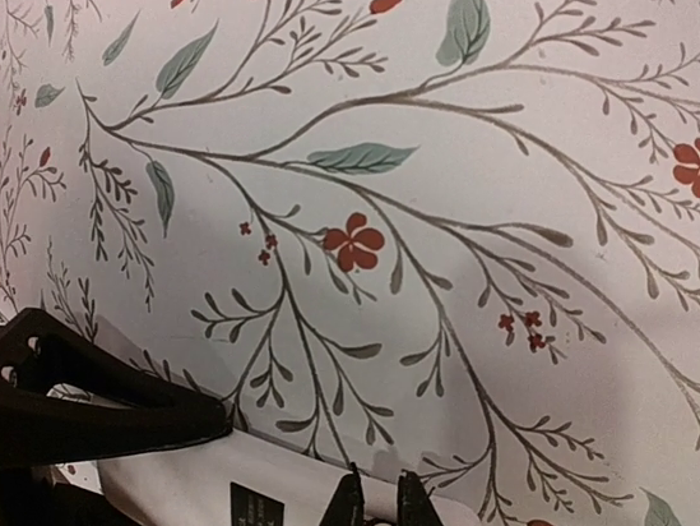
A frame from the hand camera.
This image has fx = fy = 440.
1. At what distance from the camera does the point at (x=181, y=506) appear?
About 11.5 cm.
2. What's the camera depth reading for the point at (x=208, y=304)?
The point at (x=208, y=304) sits about 13.0 cm away.
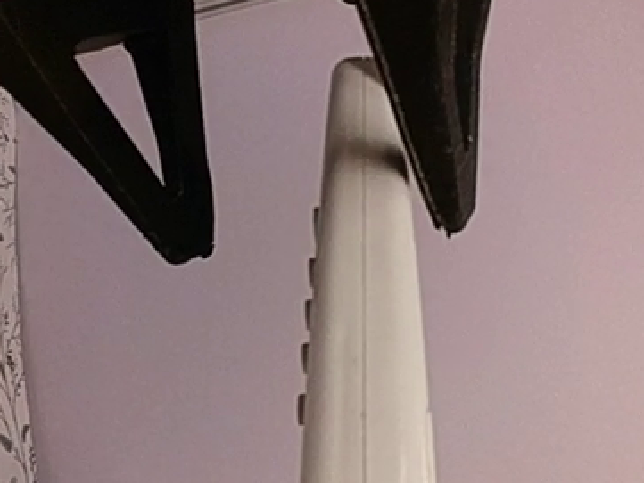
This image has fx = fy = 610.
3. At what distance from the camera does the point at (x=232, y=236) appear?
About 67.2 cm.
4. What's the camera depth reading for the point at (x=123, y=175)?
The point at (x=123, y=175) sits about 13.5 cm away.
